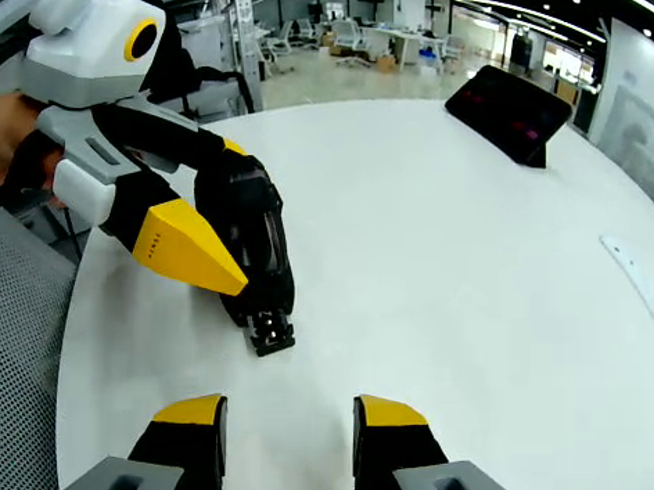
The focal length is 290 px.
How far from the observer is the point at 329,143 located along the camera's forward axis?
36.8 centimetres

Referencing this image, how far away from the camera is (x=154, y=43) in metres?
0.122

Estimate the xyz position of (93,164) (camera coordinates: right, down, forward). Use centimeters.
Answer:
(-8.5, -3.1, 8.0)

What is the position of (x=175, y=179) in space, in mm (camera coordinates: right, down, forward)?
(-186, -83, 323)

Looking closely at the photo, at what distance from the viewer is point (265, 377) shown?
16.0 centimetres

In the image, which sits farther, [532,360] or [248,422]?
[532,360]

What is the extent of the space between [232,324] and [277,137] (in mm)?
285

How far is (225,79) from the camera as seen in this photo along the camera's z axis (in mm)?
852

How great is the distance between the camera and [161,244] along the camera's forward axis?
91 mm

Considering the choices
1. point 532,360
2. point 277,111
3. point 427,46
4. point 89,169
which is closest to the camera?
point 89,169

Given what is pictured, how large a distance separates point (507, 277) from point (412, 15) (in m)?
5.276

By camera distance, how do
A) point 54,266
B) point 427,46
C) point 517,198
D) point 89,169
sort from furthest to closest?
point 427,46, point 517,198, point 54,266, point 89,169

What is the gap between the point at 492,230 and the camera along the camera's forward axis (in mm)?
253

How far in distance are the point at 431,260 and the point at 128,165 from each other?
8.48 inches

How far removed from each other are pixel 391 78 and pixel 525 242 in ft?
11.466

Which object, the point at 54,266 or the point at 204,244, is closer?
the point at 204,244

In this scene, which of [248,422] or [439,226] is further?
[439,226]

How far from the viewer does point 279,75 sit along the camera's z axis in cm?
311.5

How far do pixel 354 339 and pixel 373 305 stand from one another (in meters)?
0.030

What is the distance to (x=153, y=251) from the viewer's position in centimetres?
9.1

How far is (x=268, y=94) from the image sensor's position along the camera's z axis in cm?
253.3

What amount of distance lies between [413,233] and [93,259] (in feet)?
1.009

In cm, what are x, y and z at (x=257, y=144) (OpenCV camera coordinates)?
(-9.2, -13.6, 37.2)
